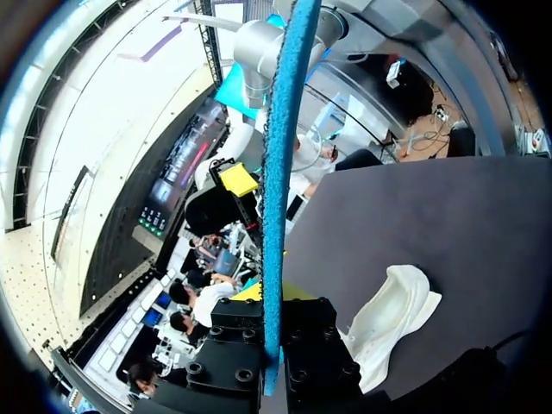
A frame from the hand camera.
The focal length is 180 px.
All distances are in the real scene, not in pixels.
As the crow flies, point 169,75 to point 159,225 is 526 centimetres.
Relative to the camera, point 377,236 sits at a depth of 42 centimetres.
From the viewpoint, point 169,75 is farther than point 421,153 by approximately 223 centimetres.
